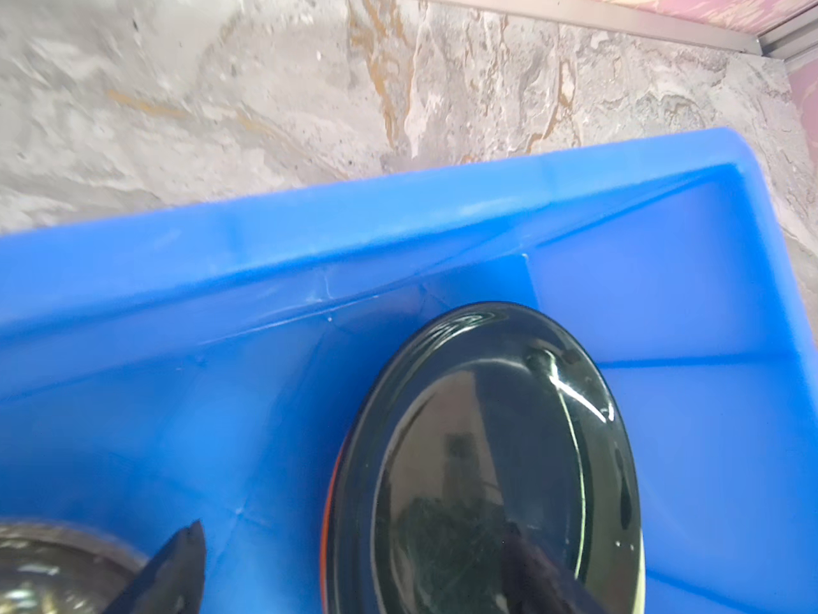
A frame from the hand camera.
1. is the robot hand on the right or left of the blue plastic bin at pixel 122,376 in this shot?
right
2. Given that the blue plastic bin at pixel 122,376 won't move, must the black plate at pixel 488,438 go left or right to reach it?
left
